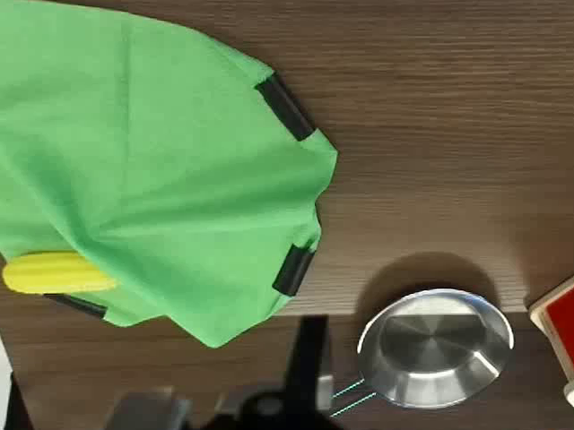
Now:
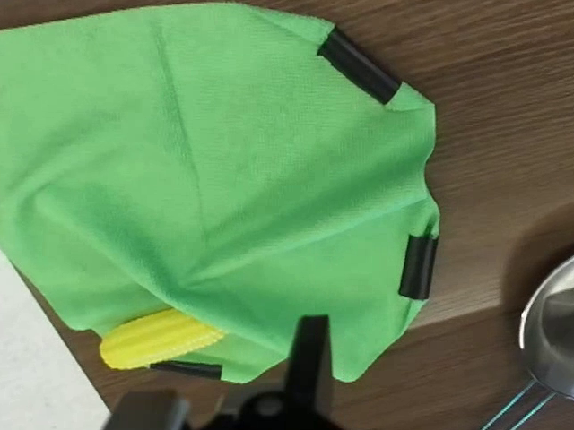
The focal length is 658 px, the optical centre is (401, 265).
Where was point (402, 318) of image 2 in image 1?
[270, 306]
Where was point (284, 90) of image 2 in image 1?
[220, 108]
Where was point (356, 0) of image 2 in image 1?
[296, 56]
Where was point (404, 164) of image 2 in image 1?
[301, 190]
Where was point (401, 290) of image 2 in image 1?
[274, 285]
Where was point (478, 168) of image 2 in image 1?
[360, 207]
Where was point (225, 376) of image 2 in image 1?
[108, 317]
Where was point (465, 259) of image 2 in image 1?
[333, 273]
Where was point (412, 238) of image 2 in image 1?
[293, 247]
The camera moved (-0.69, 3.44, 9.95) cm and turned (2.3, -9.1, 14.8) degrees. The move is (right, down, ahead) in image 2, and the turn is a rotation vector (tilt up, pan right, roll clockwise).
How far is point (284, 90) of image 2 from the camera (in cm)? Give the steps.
Same point in image 1: (220, 108)
Lens distortion: small
With the camera's turn undone = (220, 108) rotated by (-2.3, 9.1, -14.8) degrees = (299, 176)
Parallax in y = 176 − 90 = 86 px
Pixels from centre = 176 − 265 = -89 px
Depth = (focal length × move down − pixels from centre × move ahead) / parallax = (658 × 3.44 − (-89) × 9.95) / 86 = (2263.52 − (-885.55)) / 86 = 3149.07 / 86 = 36.6 cm
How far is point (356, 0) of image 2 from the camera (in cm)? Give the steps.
Same point in image 1: (296, 56)
Lens distortion: small
With the camera's turn undone = (296, 56) rotated by (-2.3, 9.1, -14.8) degrees = (356, 107)
Parallax in y = 107 − 0 = 107 px
Pixels from centre = 107 − 265 = -158 px
Depth = (focal length × move down − pixels from centre × move ahead) / parallax = (658 × 3.44 − (-158) × 9.95) / 107 = (2263.52 − (-1572.1)) / 107 = 3835.62 / 107 = 35.8 cm
